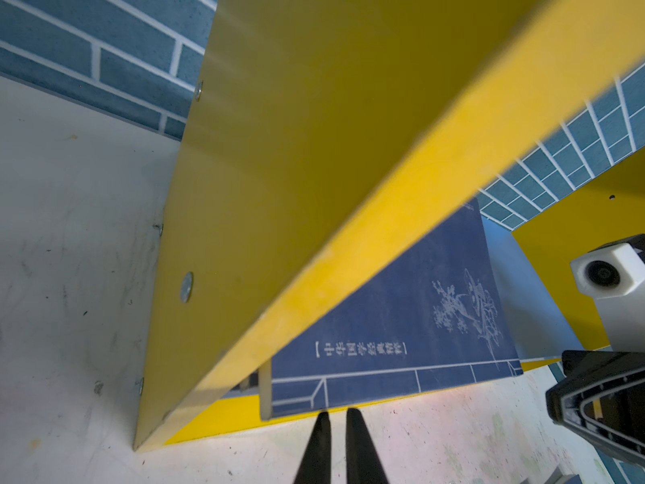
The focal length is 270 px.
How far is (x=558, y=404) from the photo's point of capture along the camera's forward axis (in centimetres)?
13.6

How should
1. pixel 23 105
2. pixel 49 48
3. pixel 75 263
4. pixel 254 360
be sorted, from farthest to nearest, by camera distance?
pixel 49 48 > pixel 23 105 > pixel 75 263 > pixel 254 360

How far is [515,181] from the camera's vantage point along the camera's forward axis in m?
0.590

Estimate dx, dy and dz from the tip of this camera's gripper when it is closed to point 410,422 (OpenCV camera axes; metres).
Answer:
(0.100, 0.140, 0.209)

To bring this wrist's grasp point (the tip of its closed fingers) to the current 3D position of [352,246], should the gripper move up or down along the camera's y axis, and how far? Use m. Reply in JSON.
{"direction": "up", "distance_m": 0.058}

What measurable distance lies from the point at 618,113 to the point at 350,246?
2.454 ft

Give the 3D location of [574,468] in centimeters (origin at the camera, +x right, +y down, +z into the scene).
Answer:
(46.8, 38.9, 44.4)

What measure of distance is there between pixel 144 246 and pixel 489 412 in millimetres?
504

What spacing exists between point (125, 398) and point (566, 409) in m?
0.271

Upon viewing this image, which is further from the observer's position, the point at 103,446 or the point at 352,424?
the point at 103,446

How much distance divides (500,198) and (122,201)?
0.711m

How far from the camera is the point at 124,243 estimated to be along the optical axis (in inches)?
9.53

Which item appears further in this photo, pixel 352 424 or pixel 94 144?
pixel 94 144

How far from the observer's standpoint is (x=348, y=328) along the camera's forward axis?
10.0cm

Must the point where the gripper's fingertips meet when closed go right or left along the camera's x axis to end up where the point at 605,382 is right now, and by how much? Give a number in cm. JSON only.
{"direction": "right", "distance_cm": 16.0}

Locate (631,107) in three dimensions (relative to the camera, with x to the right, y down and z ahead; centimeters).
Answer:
(56.7, -23.1, 48.8)

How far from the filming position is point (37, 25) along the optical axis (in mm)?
272

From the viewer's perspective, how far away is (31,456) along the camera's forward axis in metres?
0.149

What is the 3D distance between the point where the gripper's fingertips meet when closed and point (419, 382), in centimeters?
4.1

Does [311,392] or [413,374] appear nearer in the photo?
[311,392]

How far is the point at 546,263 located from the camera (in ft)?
1.343

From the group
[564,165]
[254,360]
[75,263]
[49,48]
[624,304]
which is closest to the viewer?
[254,360]

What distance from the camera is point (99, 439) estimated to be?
16.5 cm

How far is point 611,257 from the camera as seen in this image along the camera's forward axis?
0.552 feet

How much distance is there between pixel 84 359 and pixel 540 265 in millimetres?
561

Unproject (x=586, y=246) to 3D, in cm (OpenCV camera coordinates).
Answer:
(38.6, 0.6, 37.5)

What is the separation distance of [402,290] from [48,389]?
8.60 inches
